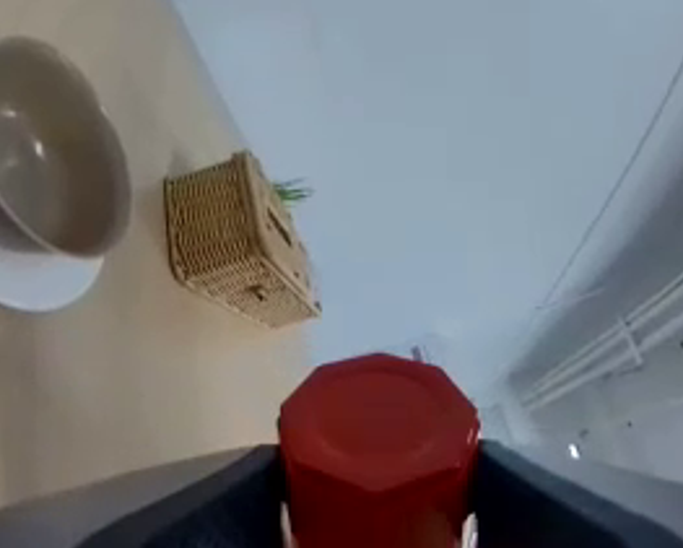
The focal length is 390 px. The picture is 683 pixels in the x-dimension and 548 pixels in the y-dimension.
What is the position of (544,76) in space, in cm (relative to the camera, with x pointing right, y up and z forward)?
(55.2, 54.4, 92.0)

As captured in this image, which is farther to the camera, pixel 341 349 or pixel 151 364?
pixel 341 349

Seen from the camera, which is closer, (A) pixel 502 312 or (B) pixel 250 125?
(B) pixel 250 125

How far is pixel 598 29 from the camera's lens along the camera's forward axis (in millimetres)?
800

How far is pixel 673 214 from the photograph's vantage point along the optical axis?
1960 mm

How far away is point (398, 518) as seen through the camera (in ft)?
0.244

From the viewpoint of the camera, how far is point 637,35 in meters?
0.822

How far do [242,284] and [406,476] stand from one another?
1.220ft

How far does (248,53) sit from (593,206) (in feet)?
5.491

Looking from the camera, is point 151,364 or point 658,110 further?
point 658,110

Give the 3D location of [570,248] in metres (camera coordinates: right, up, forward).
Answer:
(1.276, 0.139, 1.979)

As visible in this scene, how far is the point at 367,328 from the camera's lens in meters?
2.226

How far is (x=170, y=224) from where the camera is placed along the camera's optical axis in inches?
14.91

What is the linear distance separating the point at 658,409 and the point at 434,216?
4010mm

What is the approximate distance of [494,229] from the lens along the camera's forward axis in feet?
5.254

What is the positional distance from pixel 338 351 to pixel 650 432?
12.491 ft

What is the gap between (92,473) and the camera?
7.51 inches
